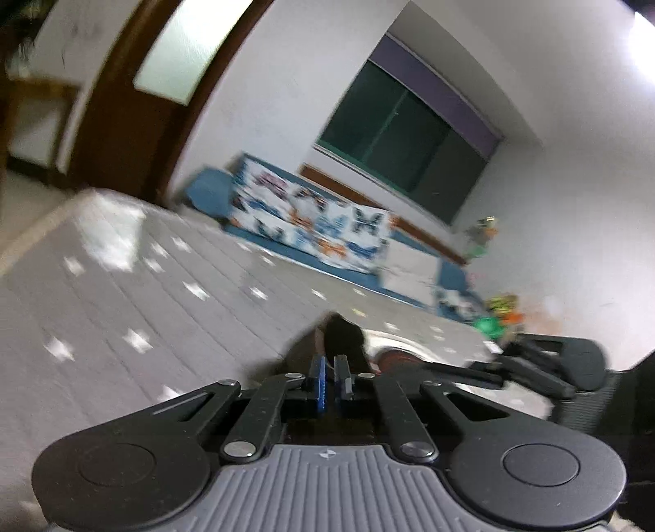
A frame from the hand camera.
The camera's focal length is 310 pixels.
Q1. Say the depth of point (x=293, y=217).
A1. around 182 centimetres

Q2. Identify the one closer to the camera: point (x=248, y=118) or point (x=533, y=103).
A2. point (x=248, y=118)

Q3. How far back from the lens is point (x=542, y=301)?
A3. around 216 centimetres

Q4. Which lies at the greater depth: point (x=376, y=251) or point (x=196, y=371)?
A4. point (x=376, y=251)

Q5. Taking 340 centimetres as the threshold, is point (x=357, y=258) beyond it from the camera?
A5. no

